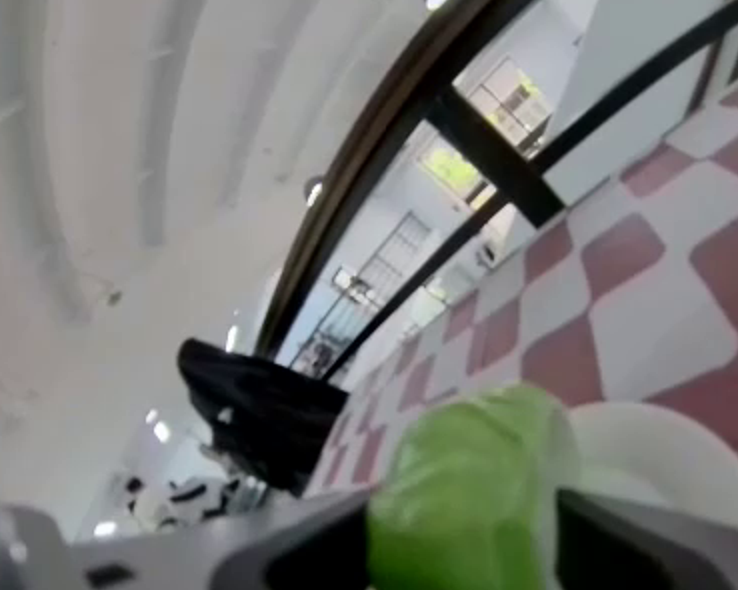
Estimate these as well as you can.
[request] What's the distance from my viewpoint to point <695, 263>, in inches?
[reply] 4.2 inches.
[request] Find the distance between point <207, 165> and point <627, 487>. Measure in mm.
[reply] 5230 millimeters.
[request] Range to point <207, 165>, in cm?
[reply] 425.7 centimeters.
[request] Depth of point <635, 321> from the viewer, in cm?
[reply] 12.7 centimeters.
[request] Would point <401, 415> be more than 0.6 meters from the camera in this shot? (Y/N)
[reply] N.
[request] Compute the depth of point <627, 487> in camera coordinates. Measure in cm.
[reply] 7.3 centimeters.
